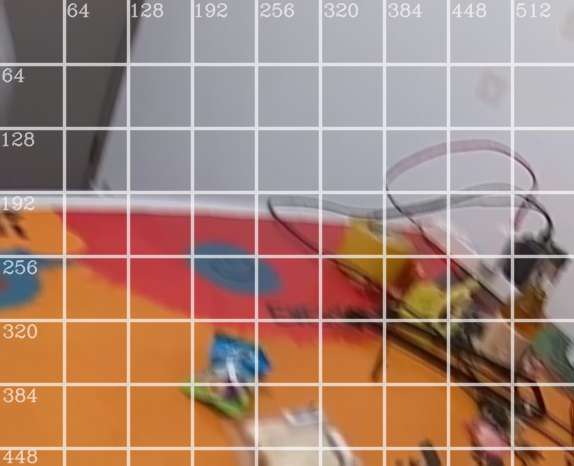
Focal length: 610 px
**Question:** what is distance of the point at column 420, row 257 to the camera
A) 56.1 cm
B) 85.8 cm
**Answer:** B

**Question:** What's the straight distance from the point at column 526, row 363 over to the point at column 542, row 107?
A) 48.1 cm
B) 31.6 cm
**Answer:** A

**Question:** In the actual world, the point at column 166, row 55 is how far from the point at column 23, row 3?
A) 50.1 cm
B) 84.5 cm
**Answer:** A

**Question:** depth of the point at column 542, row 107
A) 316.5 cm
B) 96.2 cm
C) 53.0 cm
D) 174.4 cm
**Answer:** B

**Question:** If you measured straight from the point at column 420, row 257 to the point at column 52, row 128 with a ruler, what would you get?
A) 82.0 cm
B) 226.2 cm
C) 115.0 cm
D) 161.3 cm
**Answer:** D

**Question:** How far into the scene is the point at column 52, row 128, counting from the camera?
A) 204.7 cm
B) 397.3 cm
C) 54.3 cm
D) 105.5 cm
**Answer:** A

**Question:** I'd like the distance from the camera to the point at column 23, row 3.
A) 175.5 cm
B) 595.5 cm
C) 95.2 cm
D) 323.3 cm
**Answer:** A

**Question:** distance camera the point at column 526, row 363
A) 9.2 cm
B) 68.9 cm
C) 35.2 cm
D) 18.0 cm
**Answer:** B

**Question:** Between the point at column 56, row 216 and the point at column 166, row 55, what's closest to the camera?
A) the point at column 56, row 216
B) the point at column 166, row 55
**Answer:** A

